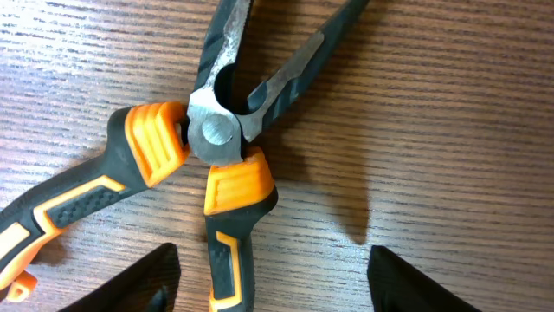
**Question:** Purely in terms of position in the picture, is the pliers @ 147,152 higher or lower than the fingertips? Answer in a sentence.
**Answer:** The pliers @ 147,152 is higher in the picture.

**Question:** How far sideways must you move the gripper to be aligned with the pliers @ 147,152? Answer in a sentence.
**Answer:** The off-center distance of the pliers @ 147,152 from the gripper centerline is 3.2 centimeters to the left.

